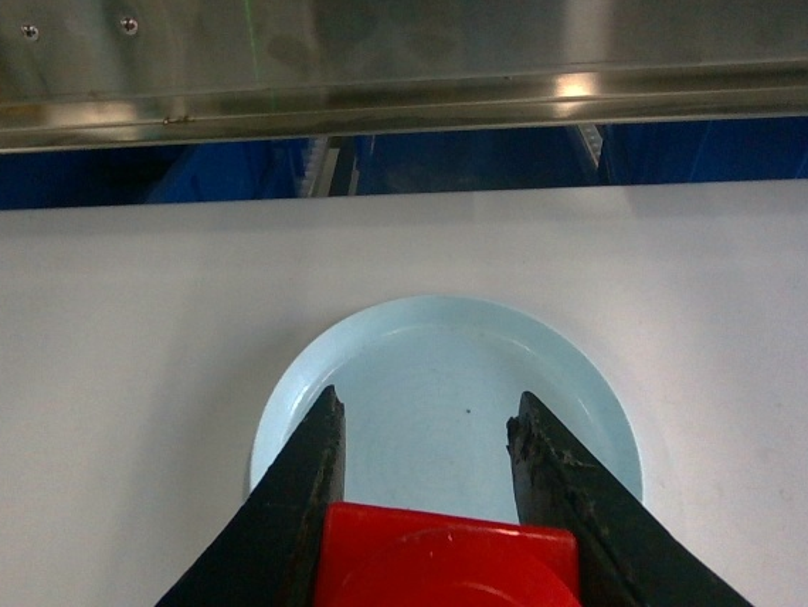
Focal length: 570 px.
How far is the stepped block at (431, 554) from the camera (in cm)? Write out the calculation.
Real span ≈ 3.1 cm
Edges: (322, 554), (576, 554)
Span in the image = 576 − 322 = 254 px
Distance = focal length × real span ÷ span in the image = 570 × 3.1 ÷ 254 = 7.0 cm
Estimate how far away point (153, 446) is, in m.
0.31
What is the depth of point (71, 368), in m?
0.35
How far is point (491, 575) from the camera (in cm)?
6.3
